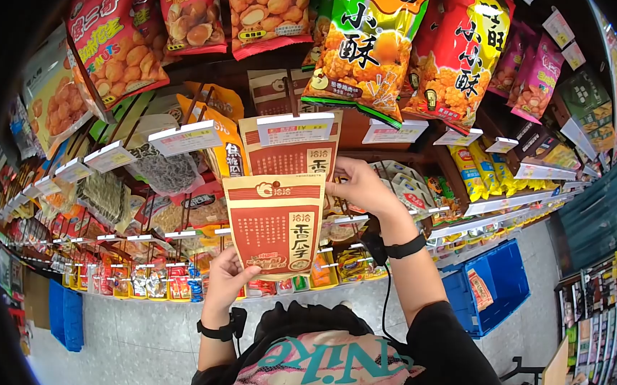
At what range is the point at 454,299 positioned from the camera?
814mm

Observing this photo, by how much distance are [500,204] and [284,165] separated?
2.264 ft

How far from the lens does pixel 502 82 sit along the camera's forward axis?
238 millimetres

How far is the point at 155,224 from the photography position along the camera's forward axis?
56.2cm

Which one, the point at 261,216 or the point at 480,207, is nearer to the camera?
the point at 261,216

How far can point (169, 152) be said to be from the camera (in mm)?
223

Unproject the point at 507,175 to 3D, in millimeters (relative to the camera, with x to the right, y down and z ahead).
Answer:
(542, -62, 418)

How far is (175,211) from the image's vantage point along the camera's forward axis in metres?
0.59

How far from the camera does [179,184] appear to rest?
40.9cm

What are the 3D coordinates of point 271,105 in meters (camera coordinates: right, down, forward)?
(-0.066, -0.154, 0.365)

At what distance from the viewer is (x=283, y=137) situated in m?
0.24

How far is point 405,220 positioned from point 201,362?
477 millimetres

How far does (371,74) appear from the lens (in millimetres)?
156

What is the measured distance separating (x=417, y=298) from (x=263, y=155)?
0.35 metres

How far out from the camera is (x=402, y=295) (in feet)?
1.14

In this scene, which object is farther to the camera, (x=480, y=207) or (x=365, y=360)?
(x=480, y=207)

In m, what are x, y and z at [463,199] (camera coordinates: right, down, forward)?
(0.424, 0.012, 0.499)

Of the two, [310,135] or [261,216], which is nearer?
[310,135]

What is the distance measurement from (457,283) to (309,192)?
1009mm

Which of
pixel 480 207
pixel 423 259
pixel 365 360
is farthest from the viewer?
pixel 480 207

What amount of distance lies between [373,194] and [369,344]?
23.9 cm

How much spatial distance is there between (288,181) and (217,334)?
1.068 ft

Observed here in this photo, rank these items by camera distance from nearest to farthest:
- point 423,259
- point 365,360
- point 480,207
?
point 365,360 < point 423,259 < point 480,207
